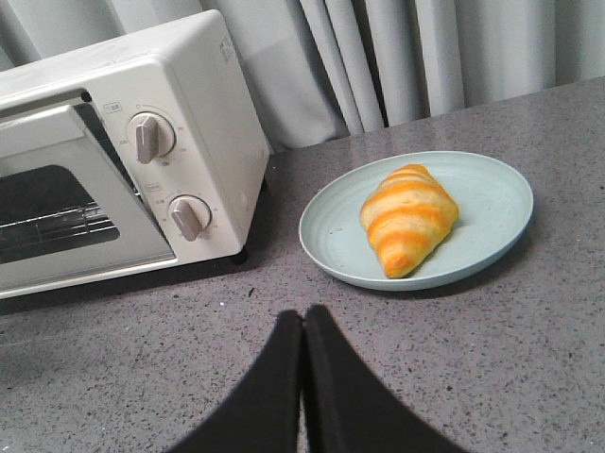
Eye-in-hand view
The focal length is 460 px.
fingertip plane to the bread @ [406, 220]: 24 centimetres
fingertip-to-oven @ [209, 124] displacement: Left 8 centimetres / up 1 centimetre / forward 31 centimetres
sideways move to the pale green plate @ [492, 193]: Right 17 centimetres
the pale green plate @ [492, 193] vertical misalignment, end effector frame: Down 6 centimetres
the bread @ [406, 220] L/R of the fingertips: Right
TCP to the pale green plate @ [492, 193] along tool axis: 30 centimetres
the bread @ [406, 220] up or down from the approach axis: Down
